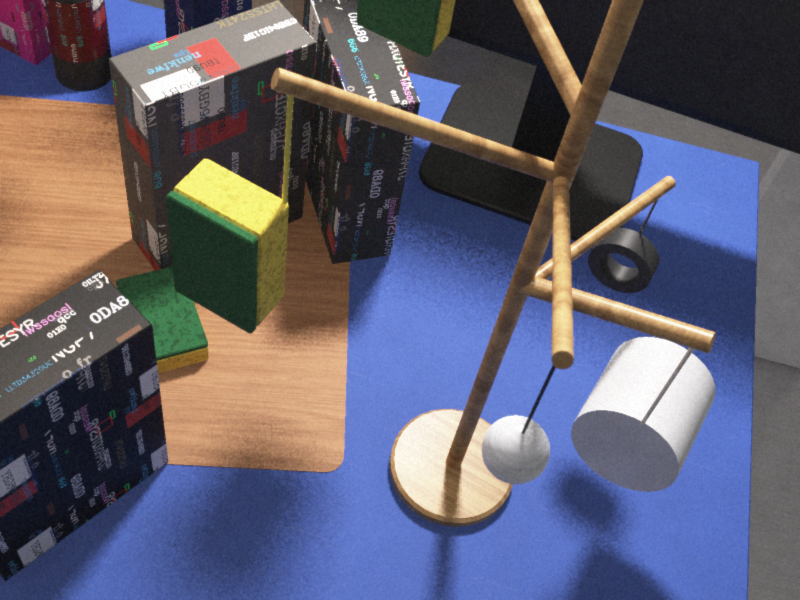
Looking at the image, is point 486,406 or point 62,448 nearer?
point 62,448

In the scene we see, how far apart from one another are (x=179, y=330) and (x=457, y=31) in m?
0.396

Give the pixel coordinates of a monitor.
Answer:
(659, 66)

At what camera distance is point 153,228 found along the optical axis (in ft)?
3.011

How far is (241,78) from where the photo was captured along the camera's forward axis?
83.2cm

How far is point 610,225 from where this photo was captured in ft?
2.359

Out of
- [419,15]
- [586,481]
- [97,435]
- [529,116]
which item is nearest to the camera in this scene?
[419,15]

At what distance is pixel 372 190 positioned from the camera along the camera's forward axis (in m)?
0.933

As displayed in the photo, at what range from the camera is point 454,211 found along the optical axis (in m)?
1.069

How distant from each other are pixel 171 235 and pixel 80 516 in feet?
1.038

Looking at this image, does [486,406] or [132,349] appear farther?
[486,406]

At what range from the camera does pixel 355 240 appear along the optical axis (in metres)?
0.987

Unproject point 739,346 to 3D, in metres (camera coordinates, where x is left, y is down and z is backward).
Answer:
(-0.332, 0.046, -1.016)

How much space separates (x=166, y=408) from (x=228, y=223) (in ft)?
1.206

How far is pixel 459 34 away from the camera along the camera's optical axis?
1017 millimetres

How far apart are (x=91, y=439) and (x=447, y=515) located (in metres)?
0.295

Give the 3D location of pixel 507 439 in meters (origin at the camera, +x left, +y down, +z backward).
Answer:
(-0.049, 0.064, -0.475)

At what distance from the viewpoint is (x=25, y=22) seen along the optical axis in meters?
1.066
